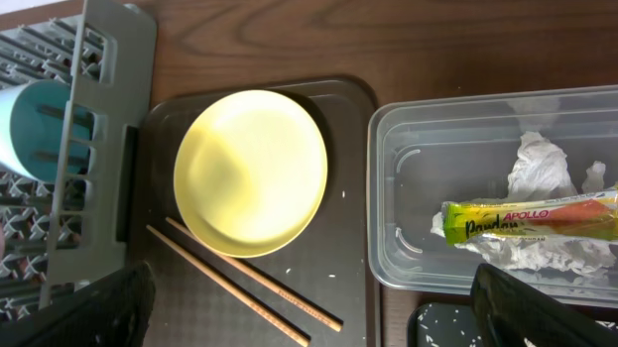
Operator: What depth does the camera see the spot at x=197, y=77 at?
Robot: In this image, the depth of the spot at x=197, y=77 is roughly 42.0 centimeters.
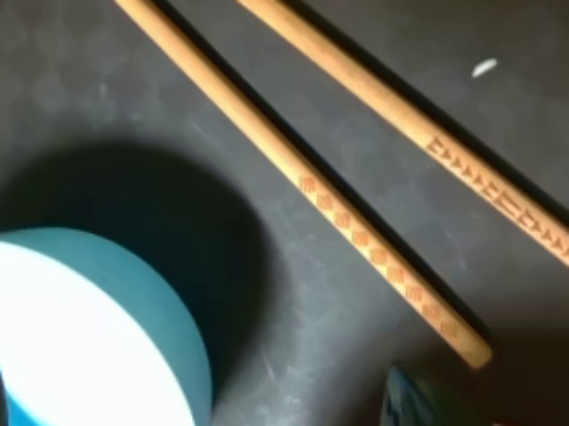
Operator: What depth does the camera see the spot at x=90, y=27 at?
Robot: In this image, the depth of the spot at x=90, y=27 is roughly 19.7 centimeters.
